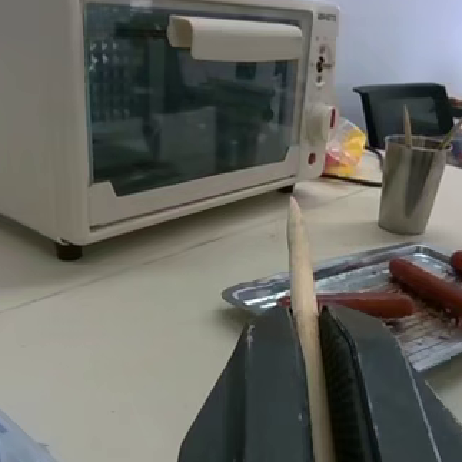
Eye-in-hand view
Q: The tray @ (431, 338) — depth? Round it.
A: 35 centimetres
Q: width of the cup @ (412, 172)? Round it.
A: 5 centimetres
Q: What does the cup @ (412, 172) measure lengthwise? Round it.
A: 10 centimetres
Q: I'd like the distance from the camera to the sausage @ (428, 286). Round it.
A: 39 centimetres
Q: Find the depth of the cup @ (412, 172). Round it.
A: 54 centimetres
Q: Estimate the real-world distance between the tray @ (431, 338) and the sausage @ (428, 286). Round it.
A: 5 centimetres
